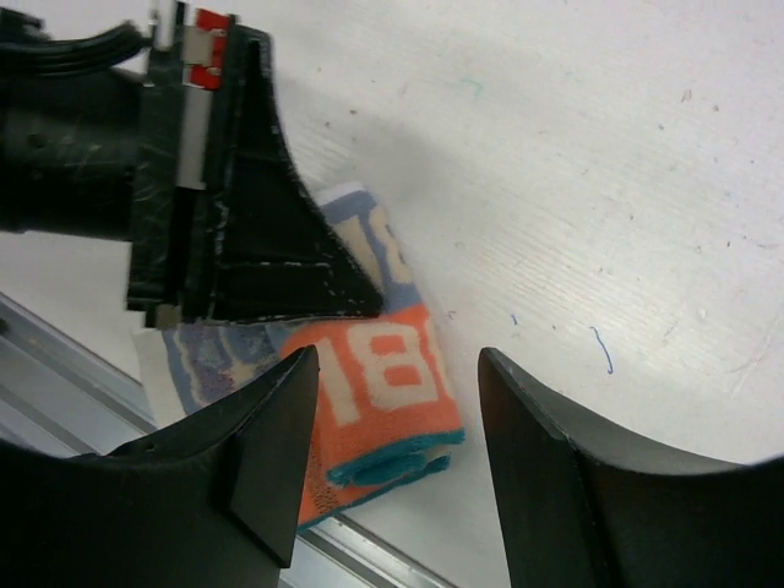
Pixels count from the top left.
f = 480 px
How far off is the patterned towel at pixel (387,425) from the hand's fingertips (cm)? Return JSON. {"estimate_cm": 6.3}
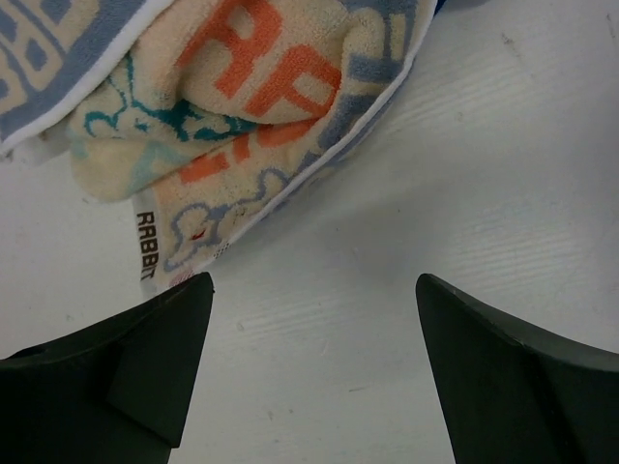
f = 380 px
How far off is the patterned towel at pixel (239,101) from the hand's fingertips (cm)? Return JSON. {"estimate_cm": 8.7}
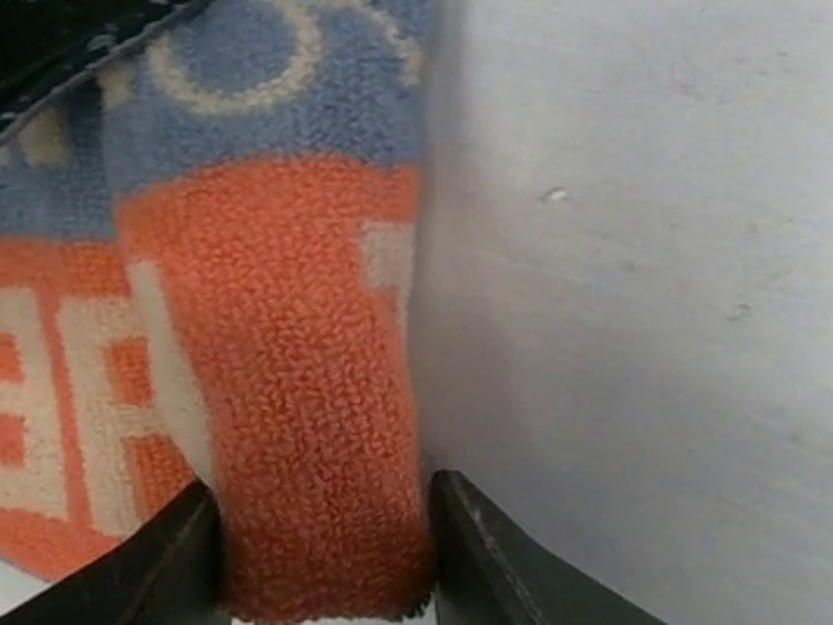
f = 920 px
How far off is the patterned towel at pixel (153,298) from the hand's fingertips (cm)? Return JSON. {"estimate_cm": 4.5}
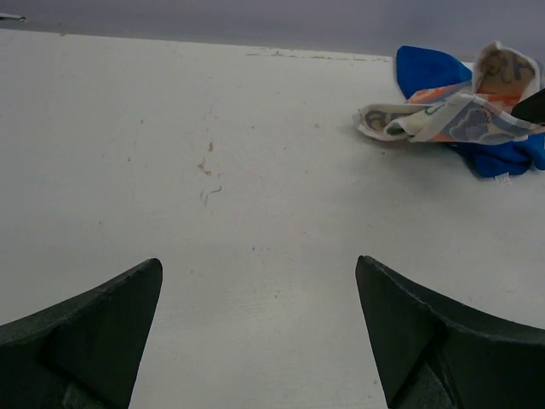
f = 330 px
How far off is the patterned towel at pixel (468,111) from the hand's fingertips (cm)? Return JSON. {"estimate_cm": 27.9}
